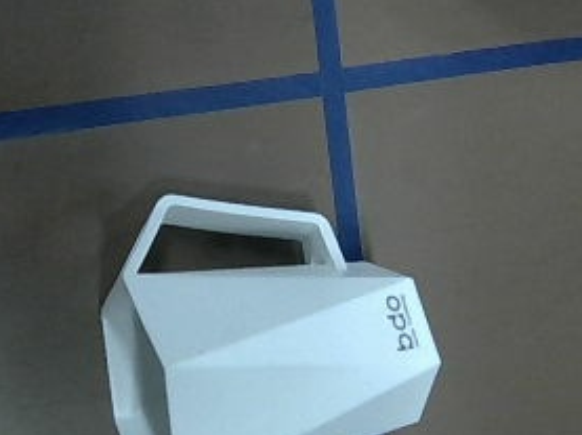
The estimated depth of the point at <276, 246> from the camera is 393 mm.
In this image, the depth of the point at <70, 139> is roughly 360 mm.
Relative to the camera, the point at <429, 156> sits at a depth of 416 mm.
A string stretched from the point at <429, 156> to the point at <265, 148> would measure 74 mm.
